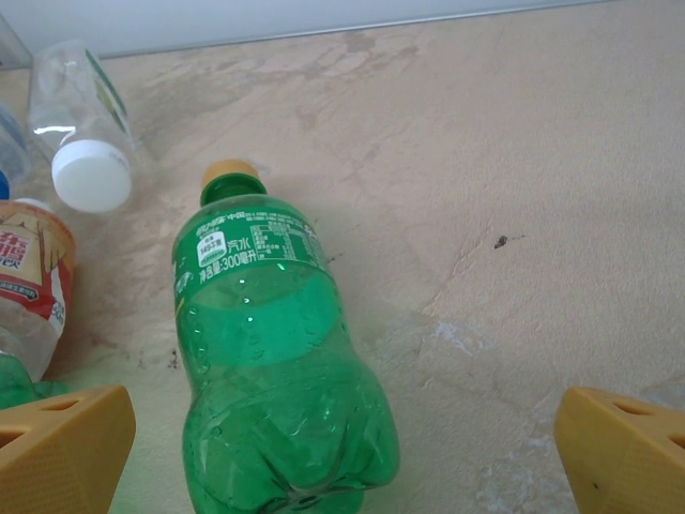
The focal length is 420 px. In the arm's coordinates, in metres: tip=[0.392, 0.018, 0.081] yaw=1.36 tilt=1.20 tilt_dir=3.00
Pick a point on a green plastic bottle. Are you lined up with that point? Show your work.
Green plastic bottle: at (268, 354)
Going straight down, the gripper lands at: (361, 448)
Gap right in the image ≈ -0.025 m
Gap up in the image ≈ 0.023 m
Image right, in the arm's axes = (cos(yaw), sin(yaw)) = (cos(1.36), sin(1.36)) = (0.209, 0.978)
Image up, in the arm's axes = (-sin(yaw), cos(yaw)) = (-0.978, 0.209)
Move = gap right × image right + gap up × image up = -0.025 × (0.209, 0.978) + 0.023 × (-0.978, 0.209) = (-0.028, -0.020) m
Target = tip + move = (0.392, 0.018) + (-0.028, -0.020) = (0.364, -0.002) m
Distance to move = √((-0.028)² + (-0.020)²) = 0.034 m
Lined up (within 0.02 m)? 0.034 ≥ 0.02, so no
